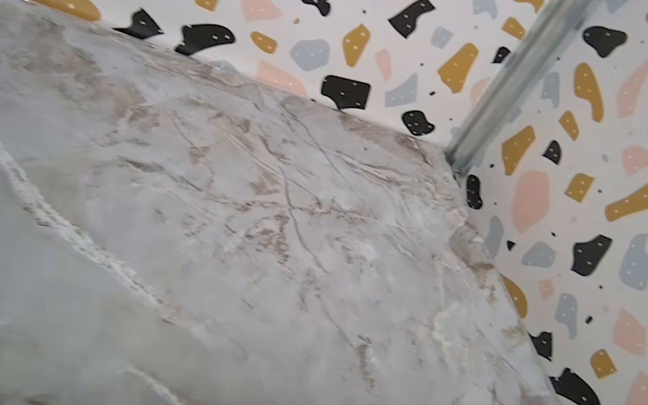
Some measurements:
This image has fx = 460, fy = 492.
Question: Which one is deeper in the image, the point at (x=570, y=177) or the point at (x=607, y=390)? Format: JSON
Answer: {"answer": "point at (x=570, y=177)"}

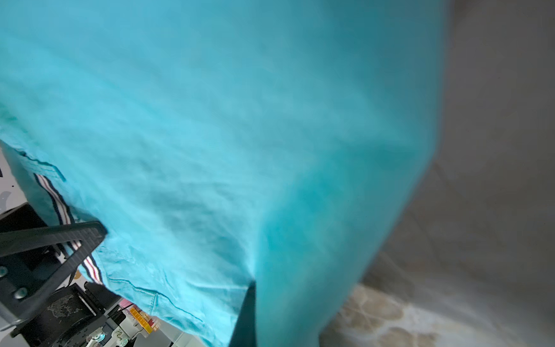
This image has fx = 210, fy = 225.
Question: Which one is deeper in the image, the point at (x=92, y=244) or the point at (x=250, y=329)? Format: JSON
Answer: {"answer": "point at (x=92, y=244)"}

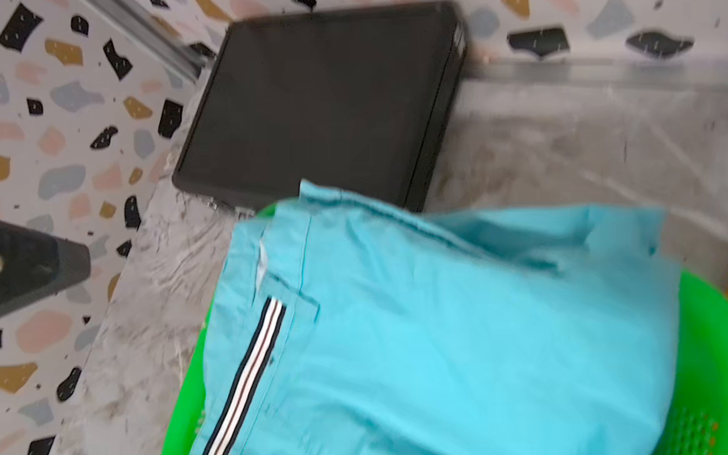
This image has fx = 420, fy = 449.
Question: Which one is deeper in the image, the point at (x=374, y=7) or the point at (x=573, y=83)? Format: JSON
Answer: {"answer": "point at (x=374, y=7)"}

